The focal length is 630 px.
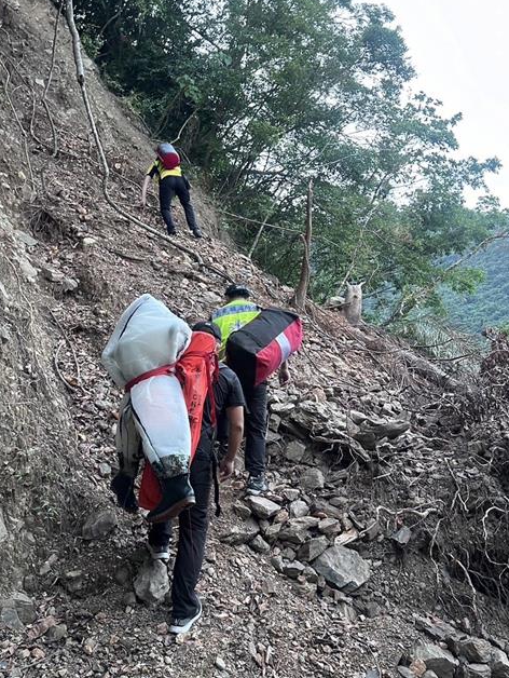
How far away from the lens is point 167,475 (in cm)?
281

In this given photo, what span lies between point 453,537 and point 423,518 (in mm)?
292

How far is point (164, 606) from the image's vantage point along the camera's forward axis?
3177 millimetres

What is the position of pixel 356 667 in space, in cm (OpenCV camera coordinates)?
(57, 184, 350)

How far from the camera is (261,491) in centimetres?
437

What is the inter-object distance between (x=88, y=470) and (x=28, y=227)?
116 inches

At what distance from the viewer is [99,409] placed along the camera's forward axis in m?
4.30

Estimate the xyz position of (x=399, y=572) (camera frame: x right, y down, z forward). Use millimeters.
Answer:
(1031, 1663, 4489)

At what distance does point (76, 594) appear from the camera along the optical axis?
3.17 m

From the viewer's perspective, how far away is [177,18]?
12357 mm

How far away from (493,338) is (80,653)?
15.1ft

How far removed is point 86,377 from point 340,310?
216 inches

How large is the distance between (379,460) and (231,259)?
13.6ft

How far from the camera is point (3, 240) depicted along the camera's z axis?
465 centimetres

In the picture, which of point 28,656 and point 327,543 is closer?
point 28,656

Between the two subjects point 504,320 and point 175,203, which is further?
point 504,320

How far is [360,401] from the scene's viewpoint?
229 inches

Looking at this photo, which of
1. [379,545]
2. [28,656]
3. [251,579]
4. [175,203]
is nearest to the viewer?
[28,656]

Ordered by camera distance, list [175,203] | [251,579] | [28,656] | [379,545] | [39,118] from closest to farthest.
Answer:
[28,656]
[251,579]
[379,545]
[39,118]
[175,203]

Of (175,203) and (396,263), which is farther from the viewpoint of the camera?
(396,263)

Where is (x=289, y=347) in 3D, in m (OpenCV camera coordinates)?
(0.24, 0.06, 4.38)

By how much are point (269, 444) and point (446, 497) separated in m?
1.42

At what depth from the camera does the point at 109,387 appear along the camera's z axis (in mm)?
4552
